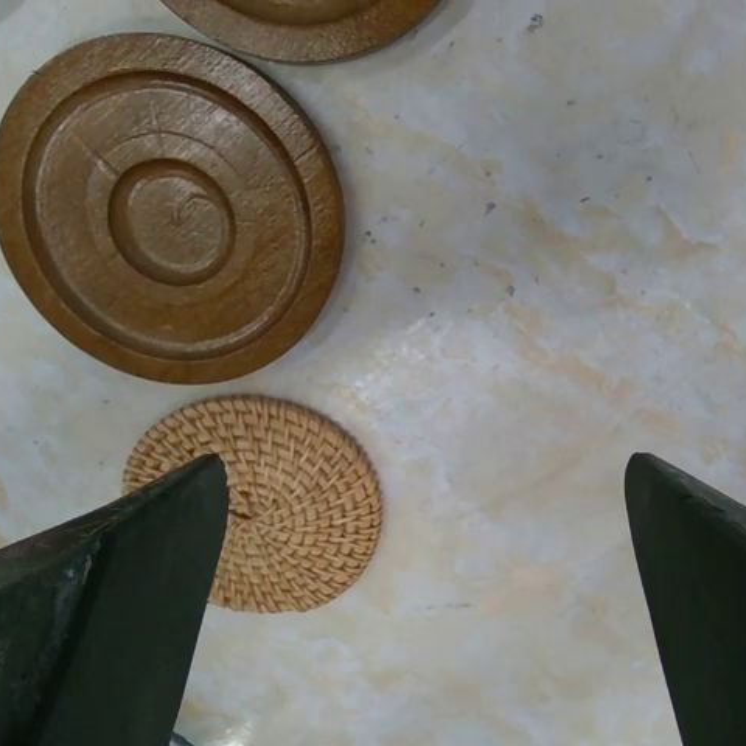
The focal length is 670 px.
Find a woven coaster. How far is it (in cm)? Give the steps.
Pixel: (303, 482)
Edges: (191, 404), (341, 593)
Span in pixels = sqrt((341 - 191)**2 + (593 - 404)**2) = 241 px
Real span ~ 9.7 cm
Depth = focal length * real span / span in pixels = 670 * 9.7 / 241 = 27.0 cm
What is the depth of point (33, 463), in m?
0.255
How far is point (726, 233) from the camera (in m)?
0.229
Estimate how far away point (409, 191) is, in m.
0.221
